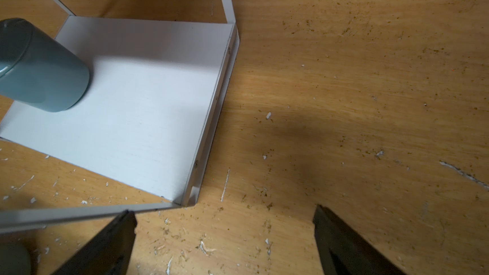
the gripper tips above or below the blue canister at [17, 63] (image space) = Below
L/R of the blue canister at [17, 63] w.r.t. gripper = Left
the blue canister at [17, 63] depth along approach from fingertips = 11.3 centimetres
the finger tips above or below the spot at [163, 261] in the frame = Above
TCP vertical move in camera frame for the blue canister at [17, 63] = Up
